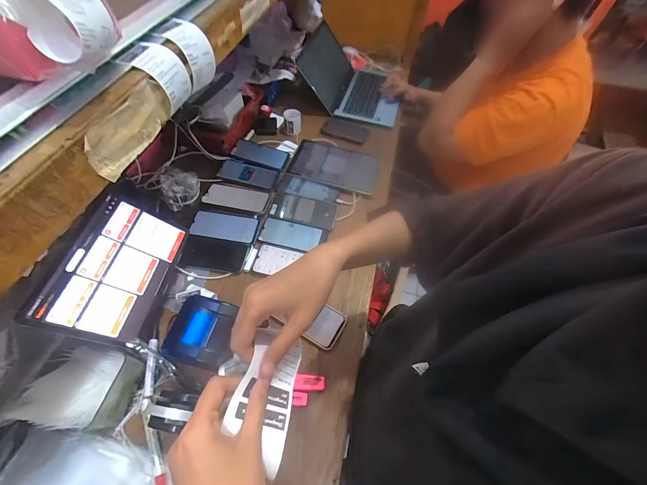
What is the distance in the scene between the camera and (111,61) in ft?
1.149

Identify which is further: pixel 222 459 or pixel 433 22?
pixel 433 22

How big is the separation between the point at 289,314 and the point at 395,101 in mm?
941

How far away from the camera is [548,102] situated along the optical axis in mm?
669

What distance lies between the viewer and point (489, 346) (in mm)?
205

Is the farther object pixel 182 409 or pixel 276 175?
pixel 276 175

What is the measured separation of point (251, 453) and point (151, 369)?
0.407 meters

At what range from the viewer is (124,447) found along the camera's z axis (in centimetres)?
46.6

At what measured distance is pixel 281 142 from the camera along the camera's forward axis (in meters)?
0.885

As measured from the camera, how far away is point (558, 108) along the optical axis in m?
0.677

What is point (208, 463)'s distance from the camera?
19.3cm

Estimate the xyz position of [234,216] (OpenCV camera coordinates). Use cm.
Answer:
(-22.1, -6.3, 71.1)

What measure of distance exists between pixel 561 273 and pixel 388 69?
3.930 feet

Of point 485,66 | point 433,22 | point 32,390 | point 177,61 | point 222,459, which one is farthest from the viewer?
point 433,22

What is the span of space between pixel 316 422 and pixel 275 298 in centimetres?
35.9

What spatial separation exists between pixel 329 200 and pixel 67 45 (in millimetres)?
554

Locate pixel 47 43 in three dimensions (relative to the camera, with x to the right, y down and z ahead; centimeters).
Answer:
(-24.7, -17.8, 25.8)

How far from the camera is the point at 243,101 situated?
0.829 m

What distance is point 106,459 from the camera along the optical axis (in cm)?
42.9

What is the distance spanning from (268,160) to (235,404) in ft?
2.277

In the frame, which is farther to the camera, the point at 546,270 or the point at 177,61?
the point at 177,61

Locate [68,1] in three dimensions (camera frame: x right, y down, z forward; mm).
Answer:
(-225, -213, 254)

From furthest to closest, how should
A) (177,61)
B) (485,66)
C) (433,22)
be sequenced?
1. (433,22)
2. (485,66)
3. (177,61)
